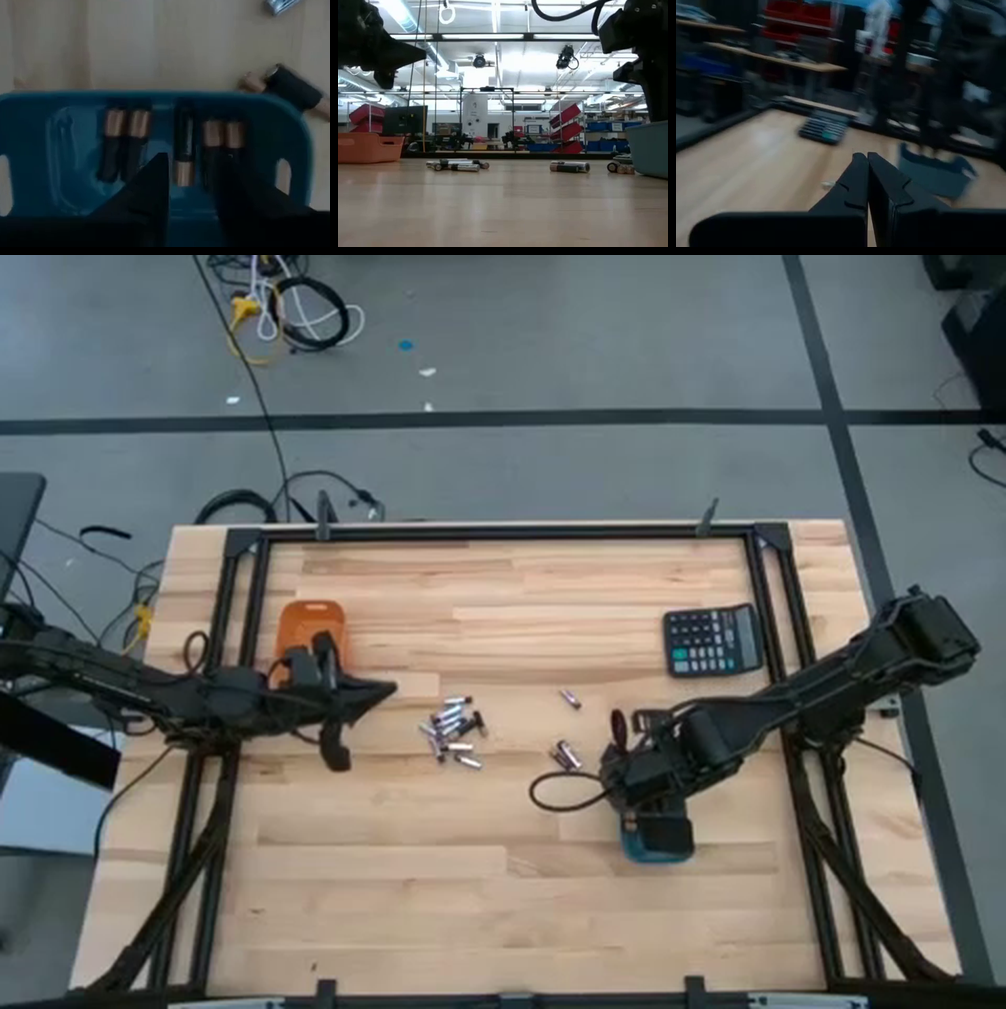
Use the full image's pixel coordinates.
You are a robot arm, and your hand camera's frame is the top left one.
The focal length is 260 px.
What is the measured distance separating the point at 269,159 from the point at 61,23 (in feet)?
0.492

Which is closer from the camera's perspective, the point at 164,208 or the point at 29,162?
the point at 164,208

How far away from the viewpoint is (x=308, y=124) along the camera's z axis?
0.172 m

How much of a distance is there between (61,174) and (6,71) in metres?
0.077

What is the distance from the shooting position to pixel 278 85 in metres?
0.157

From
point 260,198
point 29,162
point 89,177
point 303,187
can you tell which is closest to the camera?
point 260,198

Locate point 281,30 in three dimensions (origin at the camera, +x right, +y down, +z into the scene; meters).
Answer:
(0.072, -0.058, 0.160)

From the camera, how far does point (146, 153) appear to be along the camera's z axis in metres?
0.172

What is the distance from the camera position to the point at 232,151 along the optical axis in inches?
5.98

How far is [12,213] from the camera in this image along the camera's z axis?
0.138 m

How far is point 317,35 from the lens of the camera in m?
0.160

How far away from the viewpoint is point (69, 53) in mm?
163

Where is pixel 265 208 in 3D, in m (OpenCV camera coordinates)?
(0.024, 0.020, 0.062)

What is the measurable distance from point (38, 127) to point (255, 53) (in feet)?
0.471

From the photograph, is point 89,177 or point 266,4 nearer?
point 266,4

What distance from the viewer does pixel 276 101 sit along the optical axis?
0.108 meters

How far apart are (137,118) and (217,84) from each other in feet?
0.184

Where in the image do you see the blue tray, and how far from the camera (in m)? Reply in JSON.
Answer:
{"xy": [24, 134], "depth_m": 0.146}
